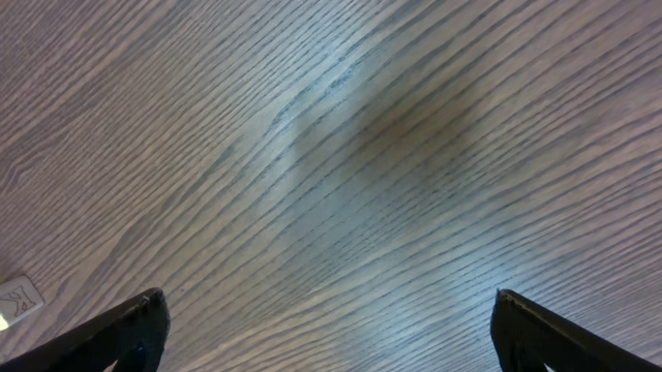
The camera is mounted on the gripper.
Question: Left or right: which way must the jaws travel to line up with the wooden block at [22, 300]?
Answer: Left

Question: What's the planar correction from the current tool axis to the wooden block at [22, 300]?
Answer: 25.0 cm left, 12.7 cm down

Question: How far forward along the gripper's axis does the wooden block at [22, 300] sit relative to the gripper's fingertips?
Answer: Roughly 13.4 cm

